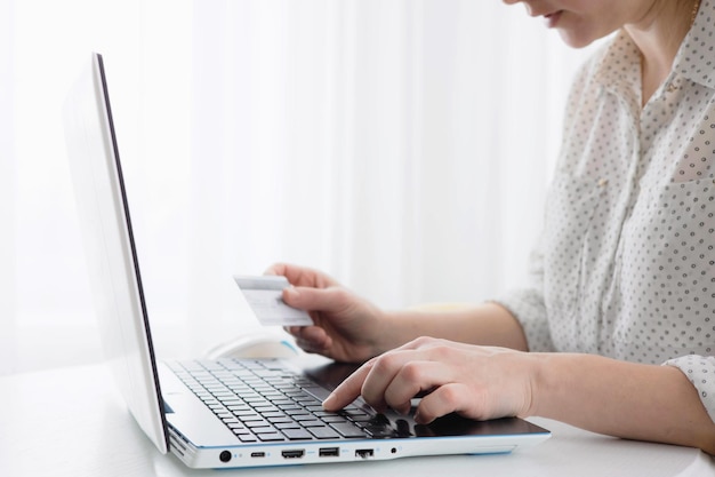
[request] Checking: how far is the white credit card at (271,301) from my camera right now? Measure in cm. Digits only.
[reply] 118.3
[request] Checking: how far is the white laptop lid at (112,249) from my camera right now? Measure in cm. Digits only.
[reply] 79.5
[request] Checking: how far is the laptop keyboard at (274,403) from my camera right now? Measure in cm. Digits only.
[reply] 92.1
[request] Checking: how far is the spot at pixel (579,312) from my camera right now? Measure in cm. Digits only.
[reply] 124.8
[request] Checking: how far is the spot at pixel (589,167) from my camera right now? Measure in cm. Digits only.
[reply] 128.2
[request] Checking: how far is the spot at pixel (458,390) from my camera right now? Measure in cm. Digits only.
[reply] 85.7
